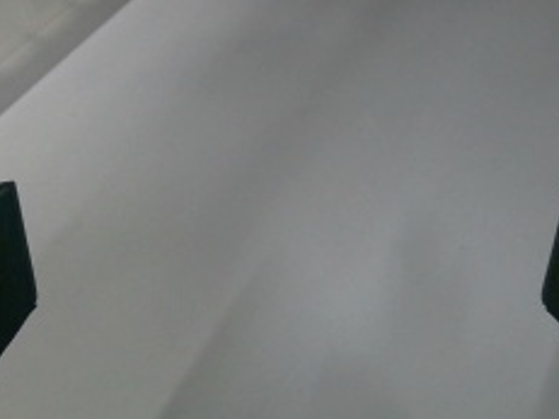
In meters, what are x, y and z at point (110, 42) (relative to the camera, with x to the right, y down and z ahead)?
(-0.072, -0.071, 0.220)

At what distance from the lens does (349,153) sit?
0.177 m

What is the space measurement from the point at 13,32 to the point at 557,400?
0.231 meters

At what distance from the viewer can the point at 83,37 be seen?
22.2 centimetres

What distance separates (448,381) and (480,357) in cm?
1.1

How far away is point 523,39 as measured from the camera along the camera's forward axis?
202 millimetres

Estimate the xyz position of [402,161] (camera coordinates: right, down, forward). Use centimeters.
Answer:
(4.0, -1.6, 17.3)

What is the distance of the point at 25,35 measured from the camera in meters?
0.220

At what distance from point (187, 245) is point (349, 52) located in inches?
3.98

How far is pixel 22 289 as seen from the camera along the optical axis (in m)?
0.086

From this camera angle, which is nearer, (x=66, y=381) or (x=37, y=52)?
(x=66, y=381)

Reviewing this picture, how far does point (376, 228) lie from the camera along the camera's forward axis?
15.9cm

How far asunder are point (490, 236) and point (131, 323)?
106 mm

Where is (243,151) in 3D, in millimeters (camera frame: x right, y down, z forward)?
(-13, -20, 180)

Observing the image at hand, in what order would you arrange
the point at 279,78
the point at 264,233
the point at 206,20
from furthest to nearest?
1. the point at 206,20
2. the point at 279,78
3. the point at 264,233

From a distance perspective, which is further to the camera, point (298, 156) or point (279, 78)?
point (279, 78)

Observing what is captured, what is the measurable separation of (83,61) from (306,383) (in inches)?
6.25

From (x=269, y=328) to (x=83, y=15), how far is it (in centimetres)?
17.1

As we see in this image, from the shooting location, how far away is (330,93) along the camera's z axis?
0.193 m

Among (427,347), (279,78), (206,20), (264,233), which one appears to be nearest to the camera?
(427,347)

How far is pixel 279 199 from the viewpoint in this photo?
16.8 cm

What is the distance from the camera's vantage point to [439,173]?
0.169 metres

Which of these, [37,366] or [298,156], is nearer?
[37,366]
